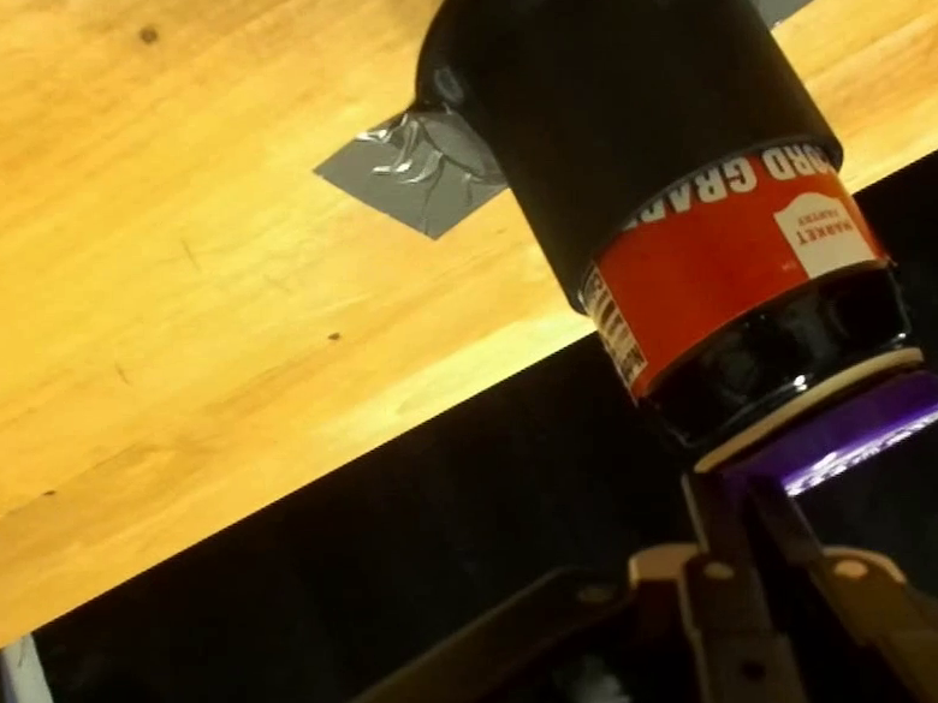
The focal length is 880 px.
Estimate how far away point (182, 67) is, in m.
0.195
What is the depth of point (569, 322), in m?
0.461
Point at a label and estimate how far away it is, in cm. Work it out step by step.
Pixel: (752, 230)
Edge pixels: (597, 326), (841, 186)
Size in the image = √((841 - 597)² + (326 - 186)²) = 281 px
True size ≈ 6.7 cm
Depth = focal length × true size / size in the image = 880 × 6.7 / 281 = 21.0 cm
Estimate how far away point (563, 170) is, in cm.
21.4
